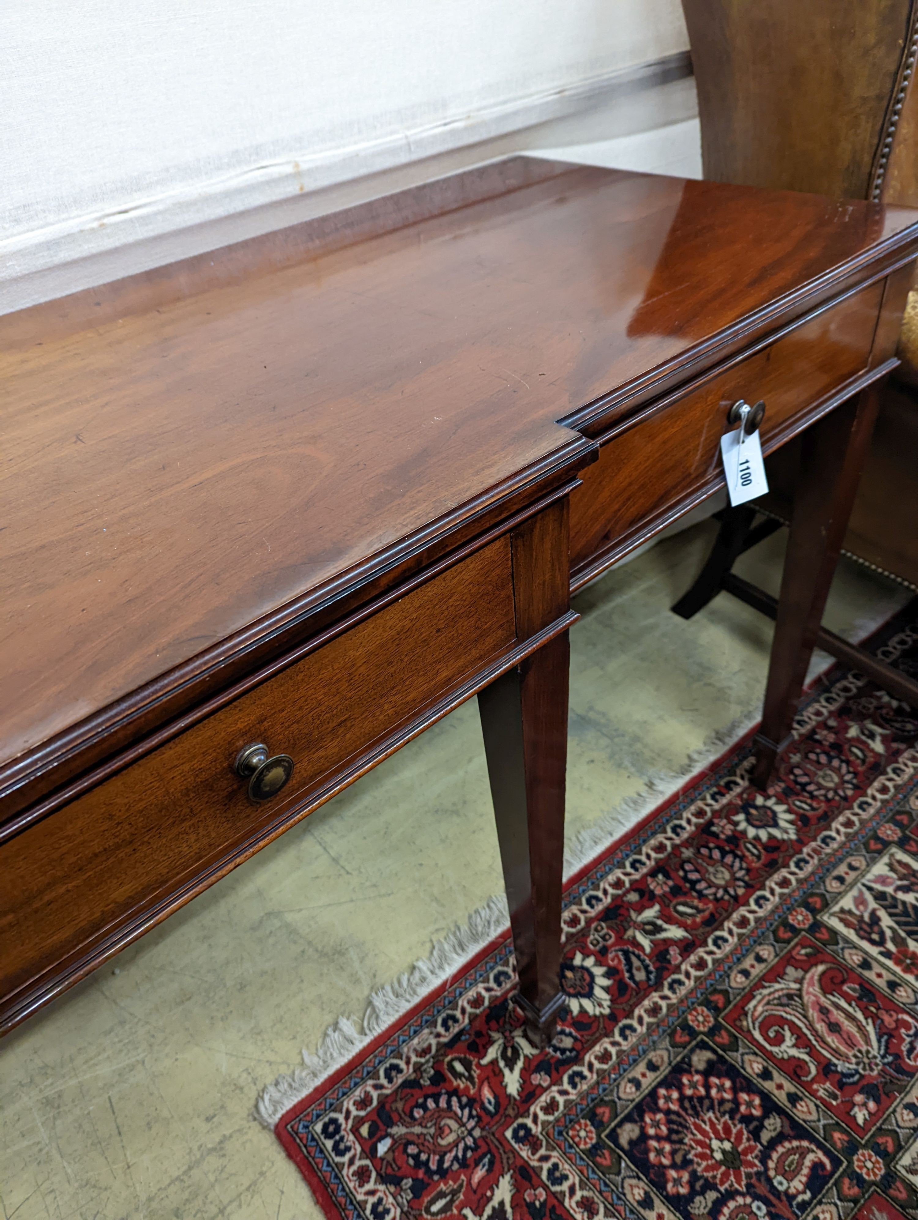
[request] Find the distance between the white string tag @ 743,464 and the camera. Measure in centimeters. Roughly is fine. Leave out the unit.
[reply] 100
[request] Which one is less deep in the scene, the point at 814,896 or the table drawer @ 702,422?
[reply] table drawer @ 702,422
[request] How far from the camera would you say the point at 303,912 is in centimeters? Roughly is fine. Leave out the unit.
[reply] 142
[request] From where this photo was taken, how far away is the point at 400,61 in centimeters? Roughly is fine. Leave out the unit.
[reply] 123
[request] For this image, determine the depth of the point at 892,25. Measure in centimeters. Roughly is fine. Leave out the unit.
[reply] 114
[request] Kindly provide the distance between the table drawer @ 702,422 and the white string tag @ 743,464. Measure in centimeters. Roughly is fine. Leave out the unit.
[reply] 8
